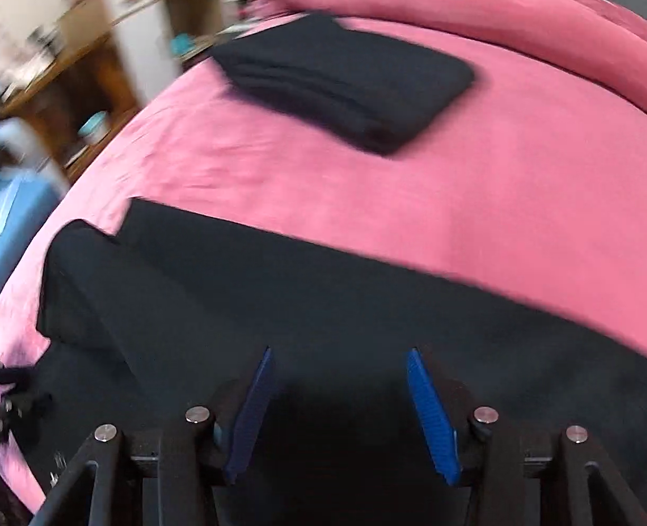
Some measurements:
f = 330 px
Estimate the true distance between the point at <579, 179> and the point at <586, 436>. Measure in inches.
13.8 in
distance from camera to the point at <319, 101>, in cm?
30.0 cm
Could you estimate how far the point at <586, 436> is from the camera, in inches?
2.2 in
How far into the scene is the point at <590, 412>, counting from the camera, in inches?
5.4 in
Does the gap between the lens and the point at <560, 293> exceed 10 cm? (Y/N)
Y
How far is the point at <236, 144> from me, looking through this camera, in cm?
34.1 cm
